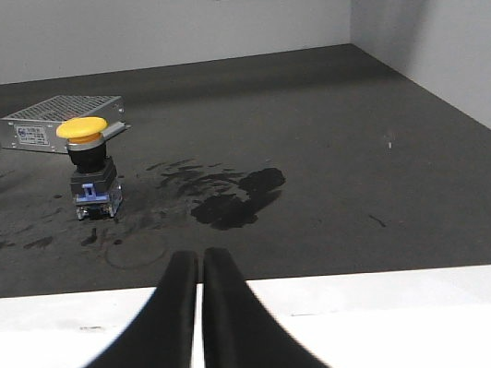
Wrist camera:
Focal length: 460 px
[INFO] jaw tips to the yellow-capped button at pixel (83, 129) forward along the approach axis (centimetres): 22.8
[INFO] L/R of the yellow-capped button at pixel (83, 129) w.r.t. gripper: left
